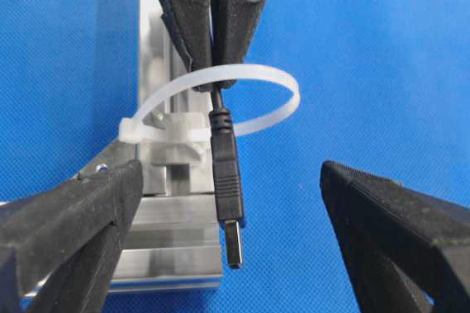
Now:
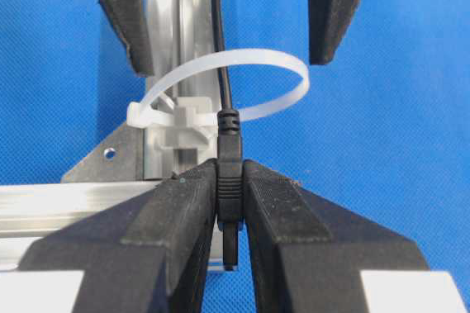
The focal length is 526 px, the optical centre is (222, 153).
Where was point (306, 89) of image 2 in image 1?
[297, 104]
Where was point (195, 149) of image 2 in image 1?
[187, 165]
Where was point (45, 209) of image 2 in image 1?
hidden
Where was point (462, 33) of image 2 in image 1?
[452, 48]
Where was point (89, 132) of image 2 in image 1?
[82, 149]
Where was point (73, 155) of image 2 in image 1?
[66, 172]
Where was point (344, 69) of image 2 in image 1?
[336, 84]
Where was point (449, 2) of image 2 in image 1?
[439, 18]
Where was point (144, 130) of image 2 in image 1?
[137, 146]
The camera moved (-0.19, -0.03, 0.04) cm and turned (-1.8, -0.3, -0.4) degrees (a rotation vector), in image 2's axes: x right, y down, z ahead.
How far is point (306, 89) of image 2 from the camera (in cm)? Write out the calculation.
In image 1: (297, 104)
Lens distortion: small
Without the rotation = (297, 104) rotated by (1.8, 0.3, 0.4) degrees = (300, 88)
Disparity in x = 300 - 306 = -6 px, too small to triangulate
Estimated depth ≈ 16.6 cm
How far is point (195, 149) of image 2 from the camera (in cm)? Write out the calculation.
In image 1: (187, 165)
Lens distortion: small
Without the rotation = (187, 165) rotated by (1.8, 0.3, 0.4) degrees = (190, 148)
Disparity in x = 190 - 195 = -5 px, too small to triangulate
Estimated depth ≈ 18.8 cm
